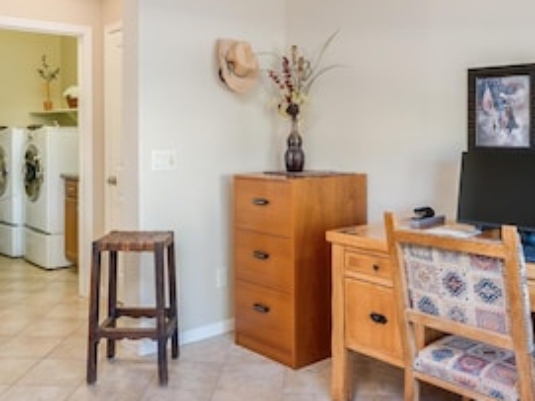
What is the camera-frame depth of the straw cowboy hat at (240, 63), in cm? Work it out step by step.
Edge pixels: (237, 39), (237, 94)
True size across the view ≈ 33.8 cm
Size in pixels = 94 - 39 = 55 px
Focal length ≈ 590 px
Depth = focal length * true size / size in pixels = 590 * 33.8 / 55 = 362.6 cm
